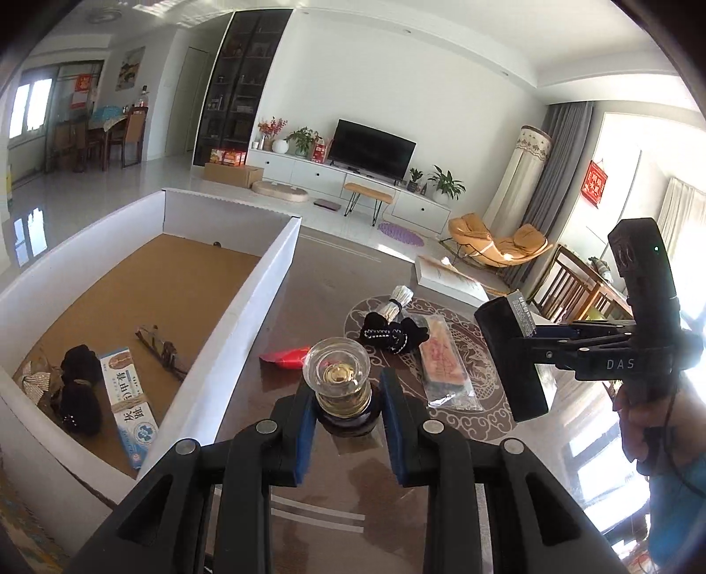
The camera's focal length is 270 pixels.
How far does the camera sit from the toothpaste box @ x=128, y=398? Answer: 197 millimeters
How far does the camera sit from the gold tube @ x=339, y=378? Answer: 89 millimeters
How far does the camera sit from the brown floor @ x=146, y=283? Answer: 358 millimeters
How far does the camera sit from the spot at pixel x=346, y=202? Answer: 2886 millimeters
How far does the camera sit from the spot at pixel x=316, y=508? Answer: 203 millimeters
